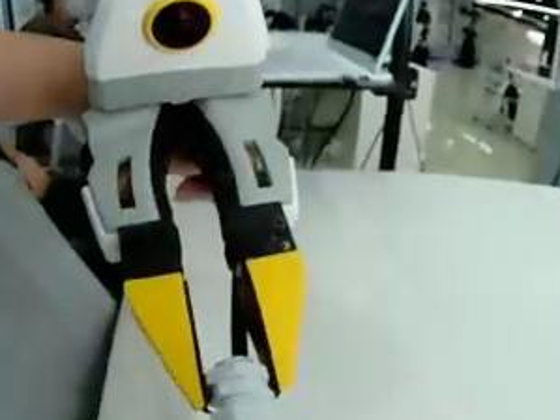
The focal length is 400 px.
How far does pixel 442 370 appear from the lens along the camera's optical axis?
0.909 feet

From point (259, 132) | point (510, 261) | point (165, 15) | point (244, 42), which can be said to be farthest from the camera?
point (510, 261)

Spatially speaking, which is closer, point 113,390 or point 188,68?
point 188,68

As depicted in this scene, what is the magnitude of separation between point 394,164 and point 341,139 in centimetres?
161.5

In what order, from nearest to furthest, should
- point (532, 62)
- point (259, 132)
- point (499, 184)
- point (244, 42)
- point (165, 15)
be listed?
point (165, 15), point (244, 42), point (259, 132), point (499, 184), point (532, 62)

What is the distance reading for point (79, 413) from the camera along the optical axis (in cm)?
22.9

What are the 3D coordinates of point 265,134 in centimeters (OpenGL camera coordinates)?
(-0.6, 3.4, -17.6)

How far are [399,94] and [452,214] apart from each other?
0.922ft

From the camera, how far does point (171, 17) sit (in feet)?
0.44

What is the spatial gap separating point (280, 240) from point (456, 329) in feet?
0.82

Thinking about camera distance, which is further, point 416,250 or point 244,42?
point 416,250

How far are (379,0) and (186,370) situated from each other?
632mm

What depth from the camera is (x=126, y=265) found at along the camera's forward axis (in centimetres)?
13.1

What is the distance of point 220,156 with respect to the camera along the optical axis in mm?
171

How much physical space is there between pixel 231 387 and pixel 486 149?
4.00 meters

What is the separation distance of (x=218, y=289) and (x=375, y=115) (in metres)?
1.94

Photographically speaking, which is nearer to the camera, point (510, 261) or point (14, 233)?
point (14, 233)

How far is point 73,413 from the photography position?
22.4cm

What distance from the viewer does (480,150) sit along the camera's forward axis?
11.179ft

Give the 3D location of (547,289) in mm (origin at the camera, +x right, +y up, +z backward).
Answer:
(312, -75, -378)

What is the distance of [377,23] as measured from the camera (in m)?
0.56

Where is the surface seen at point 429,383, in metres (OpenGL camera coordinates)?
(0.117, -0.125, -0.266)

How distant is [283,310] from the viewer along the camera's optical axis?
13.4cm
